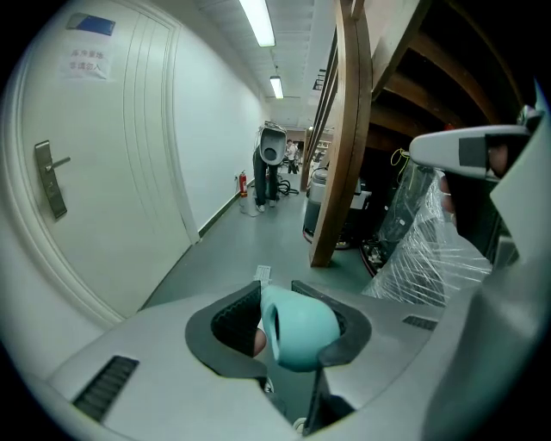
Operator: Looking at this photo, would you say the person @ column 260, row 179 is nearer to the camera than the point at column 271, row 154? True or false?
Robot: False
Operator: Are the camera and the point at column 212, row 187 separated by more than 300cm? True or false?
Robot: False
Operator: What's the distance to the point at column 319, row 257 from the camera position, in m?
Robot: 1.072m
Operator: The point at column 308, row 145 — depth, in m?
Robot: 2.333m
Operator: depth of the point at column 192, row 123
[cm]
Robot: 98.2cm
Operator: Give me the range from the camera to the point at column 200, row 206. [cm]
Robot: 139.1cm
